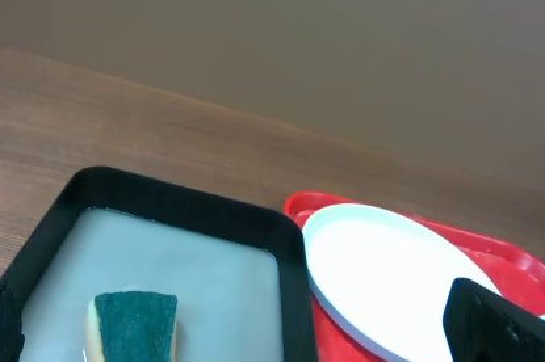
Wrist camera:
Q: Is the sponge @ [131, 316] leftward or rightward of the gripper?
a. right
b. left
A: b. left
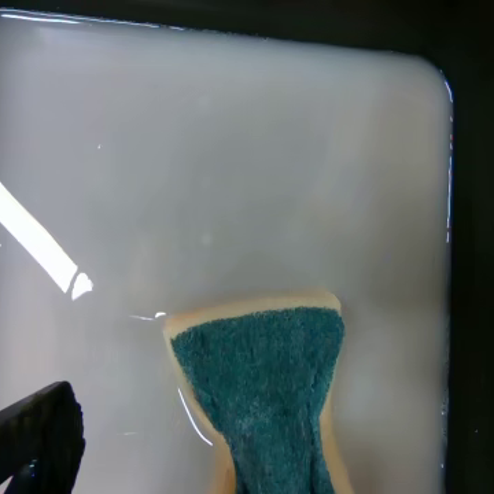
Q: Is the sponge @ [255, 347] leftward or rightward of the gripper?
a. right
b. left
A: b. left
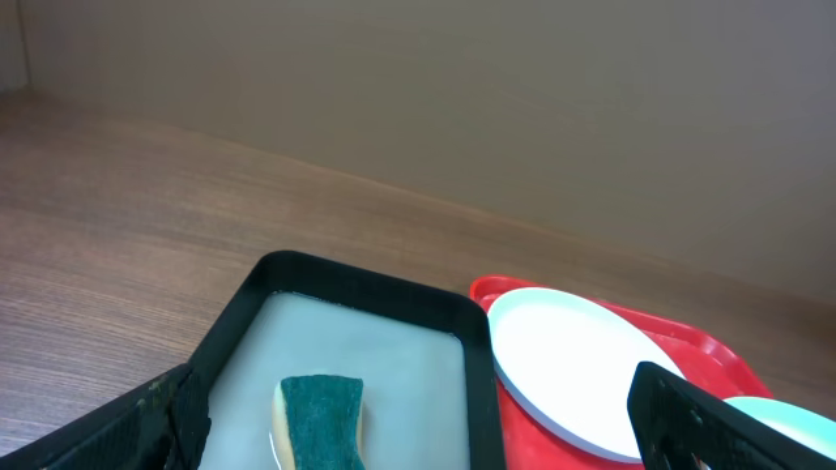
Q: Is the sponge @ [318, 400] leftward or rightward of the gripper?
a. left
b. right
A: a. left
